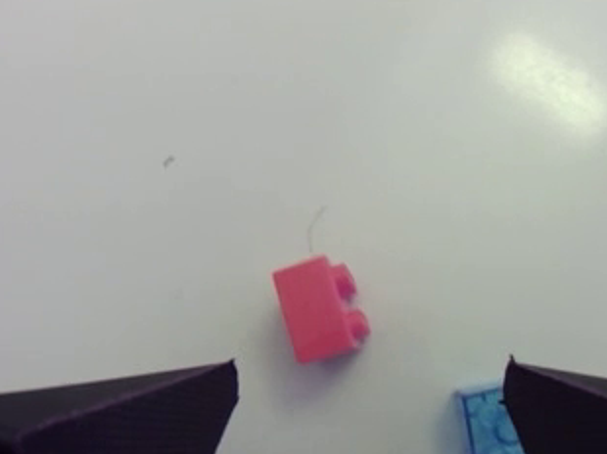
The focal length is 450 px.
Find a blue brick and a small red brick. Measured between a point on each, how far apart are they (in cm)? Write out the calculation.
Blue brick: at (490, 427), depth ≈ 13.9 cm
Small red brick: at (320, 312), depth ≈ 14.0 cm
Offset in the image plane ≈ 7.0 cm
Depth offset = 14.0 − 13.9 = 0.1 cm
Straight-line distance = √(offset in the image plane² + depth offset²) = √(7.0² + 0.1²) = 7.0 cm
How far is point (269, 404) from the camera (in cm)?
16.5
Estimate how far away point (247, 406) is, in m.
0.17
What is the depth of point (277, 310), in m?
0.17
